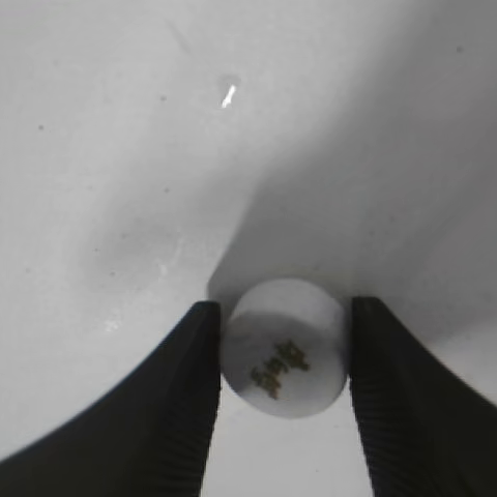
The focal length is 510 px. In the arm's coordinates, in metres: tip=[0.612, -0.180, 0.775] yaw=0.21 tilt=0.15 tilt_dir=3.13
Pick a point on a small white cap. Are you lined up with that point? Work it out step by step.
Small white cap: at (286, 360)
Spot straight below the gripper: (288, 336)
Offset right in the picture ≈ 0.002 m
Offset up in the picture ≈ 0.004 m
Picture right, in the arm's axes = (cos(yaw), sin(yaw)) = (cos(0.21), sin(0.21)) = (0.978, 0.208)
Picture up, in the arm's axes = (-sin(yaw), cos(yaw)) = (-0.208, 0.978)
Move = offset right · picture right + offset up · picture up = 0.002 · (0.978, 0.208) + 0.004 · (-0.208, 0.978) = (0.001, 0.004) m
New position = tip + move = (0.612, -0.180) + (0.001, 0.004) = (0.613, -0.176) m
Length of the move = √(0.001² + 0.004²) = 0.004 m
Lined up (within 0.02 m)? 0.004 < 0.02, so yes
